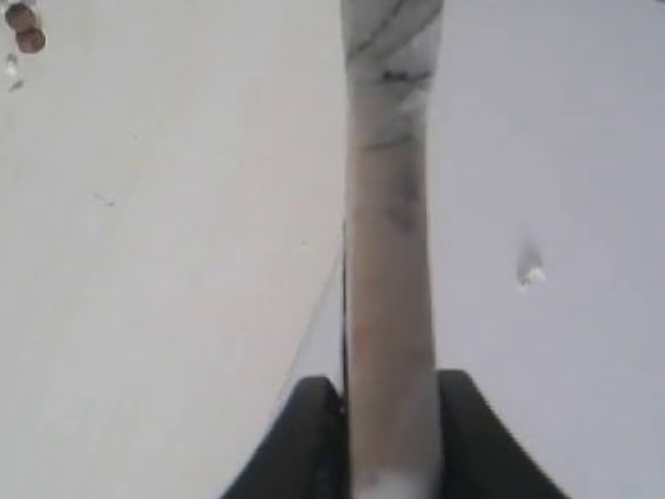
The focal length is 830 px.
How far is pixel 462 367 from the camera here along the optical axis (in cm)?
53.4

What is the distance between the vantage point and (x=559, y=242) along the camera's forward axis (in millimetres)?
540

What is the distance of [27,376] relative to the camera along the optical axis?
0.942ft

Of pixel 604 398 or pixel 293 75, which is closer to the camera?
pixel 293 75

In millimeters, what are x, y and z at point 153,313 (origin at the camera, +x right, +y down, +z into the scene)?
(-74, 27, 354)

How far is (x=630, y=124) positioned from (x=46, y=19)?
421mm

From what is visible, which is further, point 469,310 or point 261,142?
point 469,310

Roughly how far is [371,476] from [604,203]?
48.0cm

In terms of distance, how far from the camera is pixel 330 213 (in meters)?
0.526

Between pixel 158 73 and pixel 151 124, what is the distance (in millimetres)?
19

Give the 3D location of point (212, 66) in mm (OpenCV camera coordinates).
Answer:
(-47, -72, 329)

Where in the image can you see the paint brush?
[390, 222]

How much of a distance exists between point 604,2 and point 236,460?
39.7cm

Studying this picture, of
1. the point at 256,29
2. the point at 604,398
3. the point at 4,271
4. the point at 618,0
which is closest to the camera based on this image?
the point at 4,271

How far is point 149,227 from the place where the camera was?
0.327m

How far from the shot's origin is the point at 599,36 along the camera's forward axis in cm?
57.0

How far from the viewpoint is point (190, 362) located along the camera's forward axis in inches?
15.96

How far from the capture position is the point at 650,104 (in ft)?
1.804
